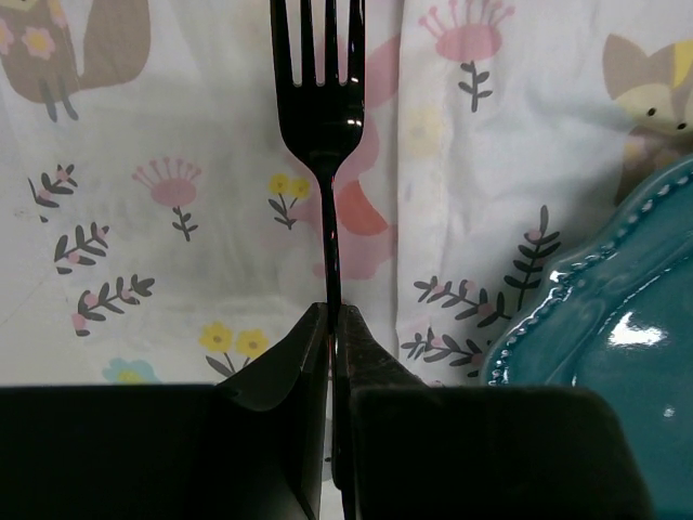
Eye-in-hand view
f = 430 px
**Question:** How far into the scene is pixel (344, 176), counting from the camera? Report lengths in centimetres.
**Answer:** 13.5 centimetres from the camera.

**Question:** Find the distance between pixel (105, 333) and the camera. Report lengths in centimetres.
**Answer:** It's about 17.2 centimetres away.

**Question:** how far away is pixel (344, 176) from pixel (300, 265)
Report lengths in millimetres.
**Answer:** About 36 millimetres, straight-line.

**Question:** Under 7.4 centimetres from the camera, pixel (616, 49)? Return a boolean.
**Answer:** false

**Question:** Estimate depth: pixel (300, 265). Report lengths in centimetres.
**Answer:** Depth: 15.1 centimetres.

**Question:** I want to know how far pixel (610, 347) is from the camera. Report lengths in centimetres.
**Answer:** Close to 14.6 centimetres.

